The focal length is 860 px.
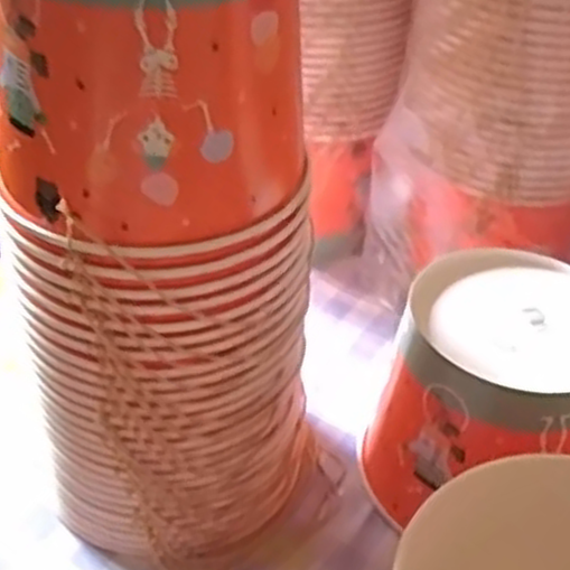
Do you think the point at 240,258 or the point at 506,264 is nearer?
the point at 240,258

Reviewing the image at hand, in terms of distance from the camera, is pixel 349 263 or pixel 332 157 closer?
pixel 332 157

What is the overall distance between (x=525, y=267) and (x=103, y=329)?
0.280 metres

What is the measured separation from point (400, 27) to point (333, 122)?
8.8cm

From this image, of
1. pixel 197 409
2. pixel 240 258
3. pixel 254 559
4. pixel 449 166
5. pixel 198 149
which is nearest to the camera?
pixel 198 149

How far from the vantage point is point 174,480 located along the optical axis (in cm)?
48.5

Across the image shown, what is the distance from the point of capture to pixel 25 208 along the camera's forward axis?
15.65 inches

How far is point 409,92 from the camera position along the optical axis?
0.594 m

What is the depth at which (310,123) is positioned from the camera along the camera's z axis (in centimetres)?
66.6

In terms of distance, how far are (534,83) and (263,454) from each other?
0.290 m

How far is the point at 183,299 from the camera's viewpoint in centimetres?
40.8

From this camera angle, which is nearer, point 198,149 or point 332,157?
point 198,149

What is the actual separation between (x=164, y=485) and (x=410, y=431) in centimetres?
14.7

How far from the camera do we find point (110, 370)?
430 millimetres

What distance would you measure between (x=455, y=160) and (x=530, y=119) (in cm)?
6.1

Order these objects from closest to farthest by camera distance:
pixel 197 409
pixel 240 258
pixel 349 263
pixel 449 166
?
pixel 240 258 → pixel 197 409 → pixel 449 166 → pixel 349 263

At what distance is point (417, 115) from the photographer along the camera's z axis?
595mm

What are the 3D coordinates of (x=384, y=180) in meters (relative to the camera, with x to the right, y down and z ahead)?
(0.079, -0.083, 0.683)

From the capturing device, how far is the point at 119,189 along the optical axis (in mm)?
372

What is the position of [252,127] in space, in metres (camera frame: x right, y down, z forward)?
(-0.014, -0.070, 0.381)

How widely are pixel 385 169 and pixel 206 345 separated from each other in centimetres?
29.6

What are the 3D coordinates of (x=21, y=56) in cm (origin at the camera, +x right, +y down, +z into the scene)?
(-10.8, -9.4, 35.7)

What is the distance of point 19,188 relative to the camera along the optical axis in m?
0.395
